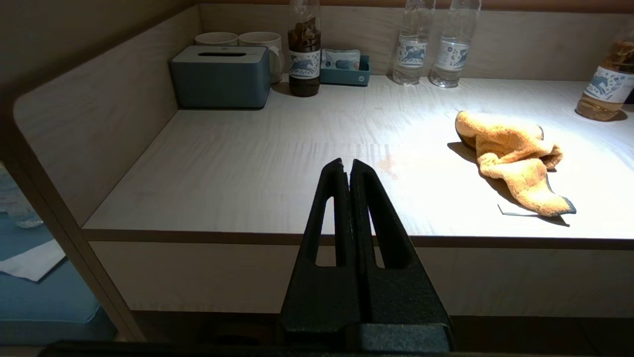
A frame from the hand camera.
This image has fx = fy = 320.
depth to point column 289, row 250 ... 0.383 m.
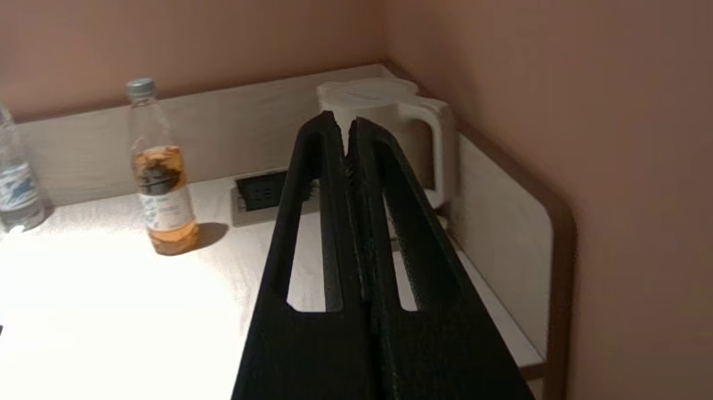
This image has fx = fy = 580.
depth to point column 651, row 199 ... 0.400 m.
